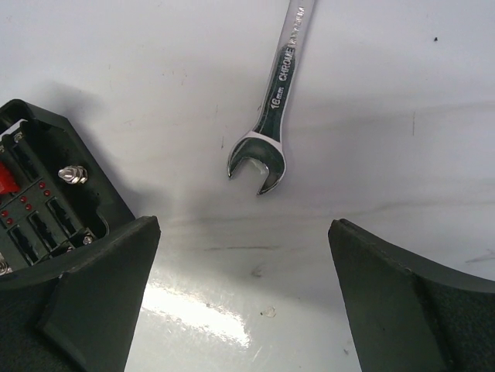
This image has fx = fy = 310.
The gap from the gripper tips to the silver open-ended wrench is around 4.8 cm.
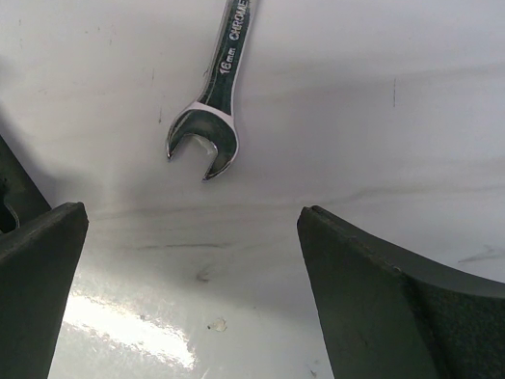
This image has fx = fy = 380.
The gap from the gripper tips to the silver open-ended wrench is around 4.6 cm.
